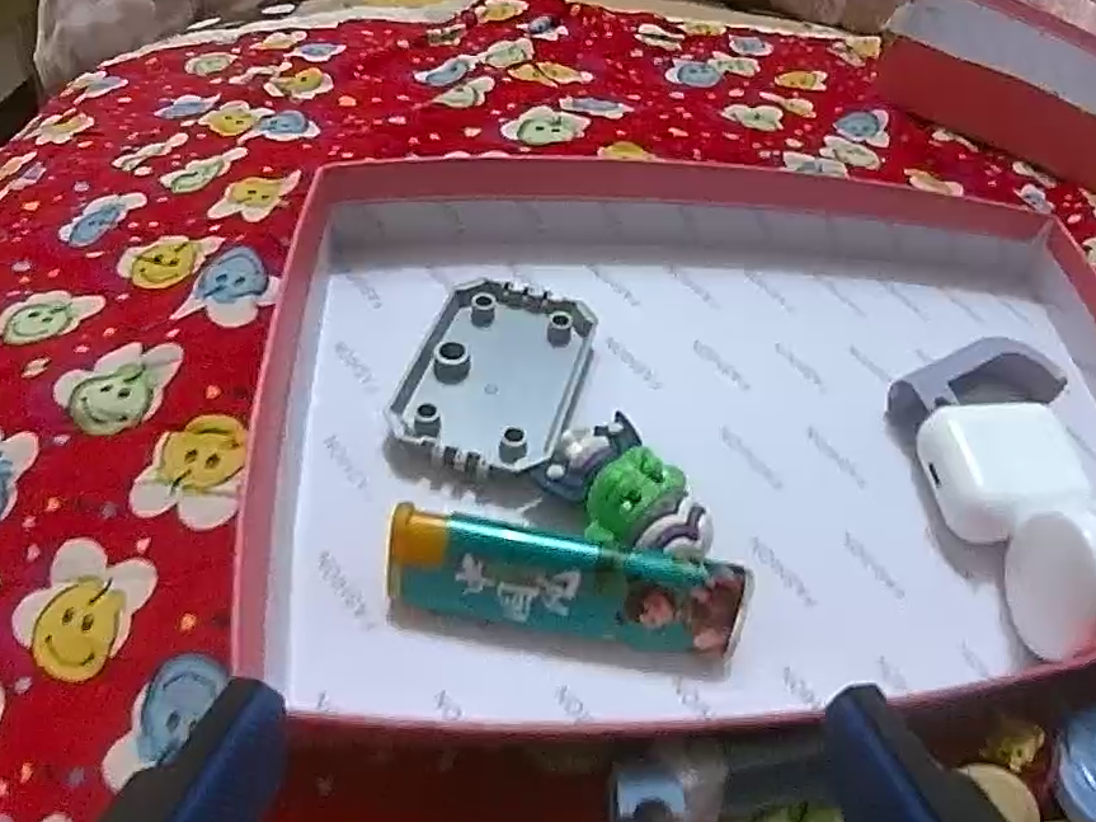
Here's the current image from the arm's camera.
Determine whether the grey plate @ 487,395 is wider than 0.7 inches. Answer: Yep
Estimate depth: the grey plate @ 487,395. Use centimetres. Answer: 21.2 centimetres
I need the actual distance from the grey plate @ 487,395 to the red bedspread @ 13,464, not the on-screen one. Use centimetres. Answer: 14.3 centimetres
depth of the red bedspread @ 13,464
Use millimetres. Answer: 190 millimetres
